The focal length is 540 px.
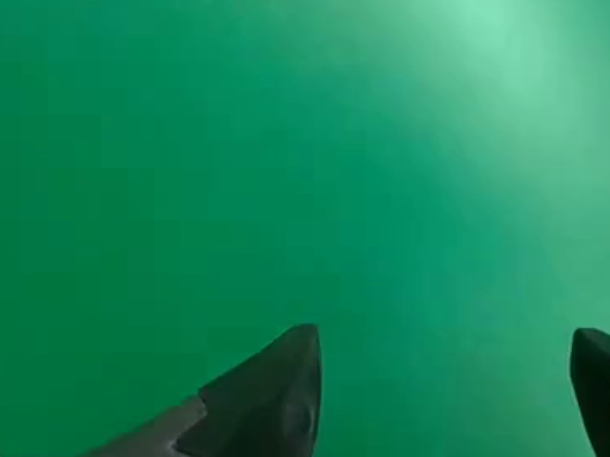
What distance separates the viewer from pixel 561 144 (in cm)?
19.3

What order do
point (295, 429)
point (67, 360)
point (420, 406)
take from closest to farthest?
point (295, 429) < point (420, 406) < point (67, 360)

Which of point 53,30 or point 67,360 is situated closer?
point 53,30

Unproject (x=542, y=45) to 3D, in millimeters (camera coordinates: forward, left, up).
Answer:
(190, -88, 68)

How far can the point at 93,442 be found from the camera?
0.248m

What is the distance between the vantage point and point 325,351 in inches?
8.77

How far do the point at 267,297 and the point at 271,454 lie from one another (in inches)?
5.72

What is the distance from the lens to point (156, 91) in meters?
0.220

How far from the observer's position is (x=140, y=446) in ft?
0.210

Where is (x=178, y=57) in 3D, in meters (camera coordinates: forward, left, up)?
(0.216, 0.046, 0.064)

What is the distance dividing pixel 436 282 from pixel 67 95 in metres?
0.159

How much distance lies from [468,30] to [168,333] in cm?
16.9

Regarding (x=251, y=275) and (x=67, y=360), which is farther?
(x=67, y=360)

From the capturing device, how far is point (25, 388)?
9.82 inches

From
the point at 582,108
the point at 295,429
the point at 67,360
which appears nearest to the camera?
the point at 295,429

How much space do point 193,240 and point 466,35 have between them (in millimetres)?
132

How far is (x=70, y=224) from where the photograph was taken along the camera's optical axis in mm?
234

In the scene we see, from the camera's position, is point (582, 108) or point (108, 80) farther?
point (108, 80)

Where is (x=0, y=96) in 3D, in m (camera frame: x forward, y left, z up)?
(0.231, 0.114, 0.050)

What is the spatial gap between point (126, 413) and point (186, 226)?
0.287 ft

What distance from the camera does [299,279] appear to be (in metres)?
0.220

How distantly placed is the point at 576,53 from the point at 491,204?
0.064 m

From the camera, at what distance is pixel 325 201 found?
0.214 m
